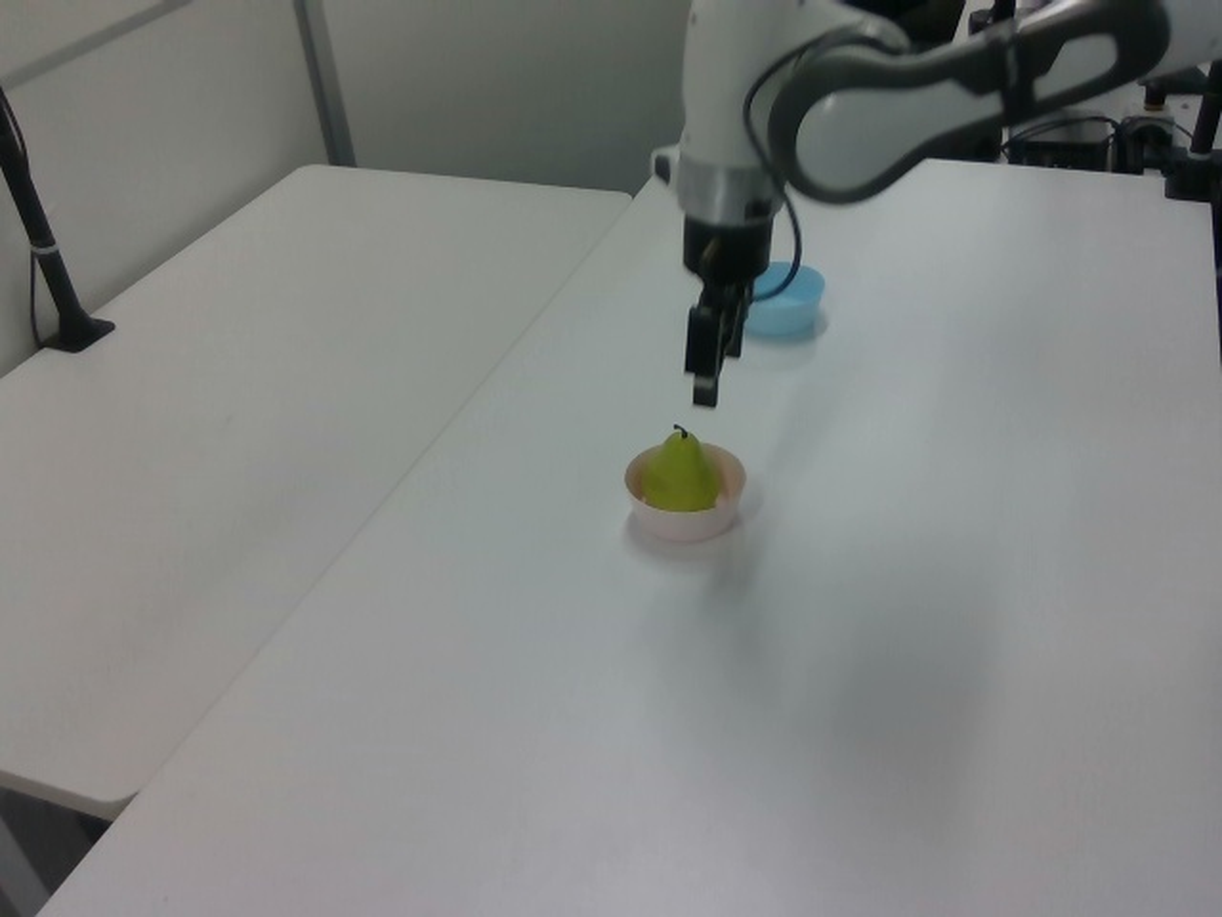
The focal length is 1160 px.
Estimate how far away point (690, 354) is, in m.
0.97
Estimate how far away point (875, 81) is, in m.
0.77
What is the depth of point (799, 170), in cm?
81.1
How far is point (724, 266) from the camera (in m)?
0.96
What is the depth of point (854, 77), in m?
0.77
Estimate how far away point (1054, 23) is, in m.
0.74
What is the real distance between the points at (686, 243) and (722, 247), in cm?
3.8
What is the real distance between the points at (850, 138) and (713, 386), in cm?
28.2
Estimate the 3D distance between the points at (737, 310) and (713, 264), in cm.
5.1
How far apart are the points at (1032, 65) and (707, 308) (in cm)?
30.6
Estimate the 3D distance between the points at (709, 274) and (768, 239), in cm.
5.6
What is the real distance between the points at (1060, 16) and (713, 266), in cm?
32.0
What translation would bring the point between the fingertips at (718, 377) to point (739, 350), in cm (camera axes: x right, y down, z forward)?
2.2, -2.7, 2.8
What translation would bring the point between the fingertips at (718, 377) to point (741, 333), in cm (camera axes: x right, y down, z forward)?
2.3, -4.2, 1.8
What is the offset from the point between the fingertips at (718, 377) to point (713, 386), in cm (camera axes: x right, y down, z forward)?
-1.0, 1.2, -5.3
